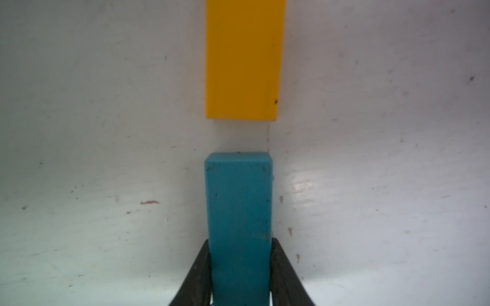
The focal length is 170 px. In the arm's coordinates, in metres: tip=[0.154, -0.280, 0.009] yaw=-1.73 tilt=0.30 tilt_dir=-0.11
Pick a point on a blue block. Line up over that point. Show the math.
Blue block: at (240, 206)
Going straight down, the gripper lands at: (242, 247)
Offset right in the picture ≈ 0.000 m
Offset up in the picture ≈ 0.030 m
Picture right, in the arm's axes = (cos(yaw), sin(yaw)) = (cos(-1.73), sin(-1.73)) = (-0.159, -0.987)
Picture up, in the arm's axes = (-sin(yaw), cos(yaw)) = (0.987, -0.159)
Move = offset right × picture right + offset up × picture up = 0.000 × (-0.159, -0.987) + 0.030 × (0.987, -0.159) = (0.030, -0.005) m
New position = tip + move = (0.154, -0.280) + (0.030, -0.005) = (0.184, -0.285) m
Distance to move = √(0.030² + (-0.005)²) = 0.030 m
Lined up to begin with (within 0.02 m)? 0.030 ≥ 0.02, so no
